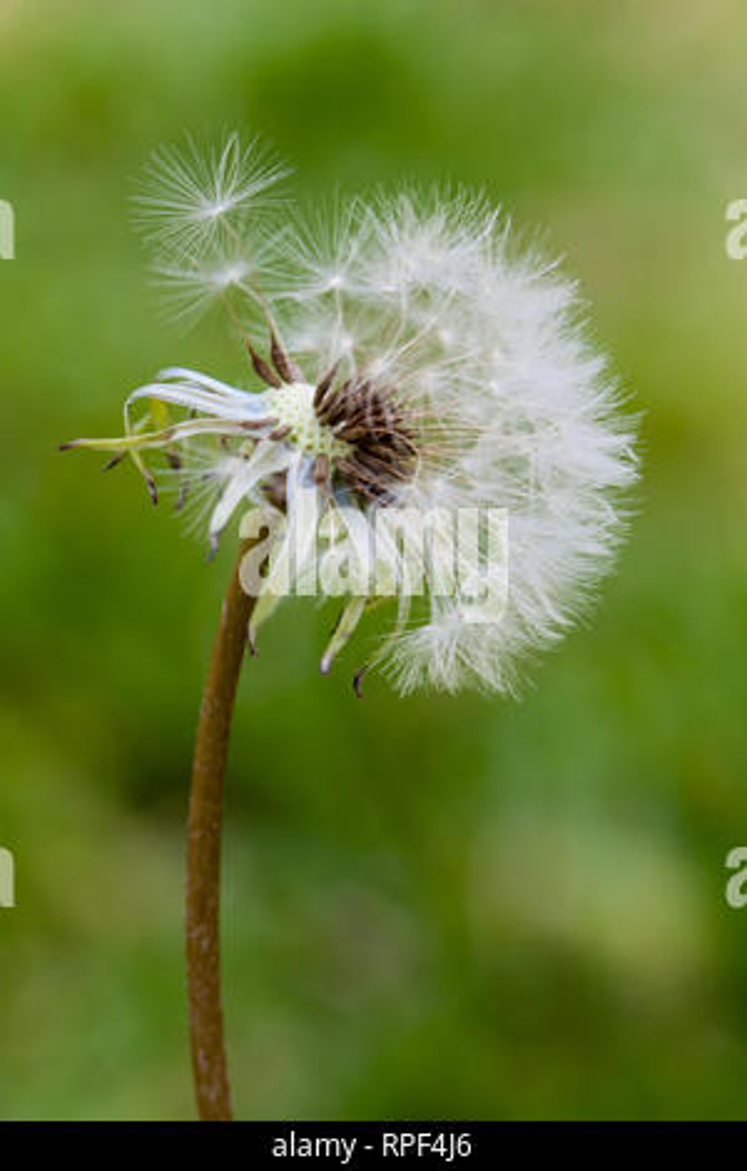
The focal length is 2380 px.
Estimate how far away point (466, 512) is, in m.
0.182
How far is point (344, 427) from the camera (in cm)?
17.3
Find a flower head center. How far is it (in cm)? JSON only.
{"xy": [305, 422], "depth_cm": 17.2}
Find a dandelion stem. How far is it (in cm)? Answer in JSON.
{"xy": [212, 853], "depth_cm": 16.7}
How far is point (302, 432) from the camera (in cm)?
17.2
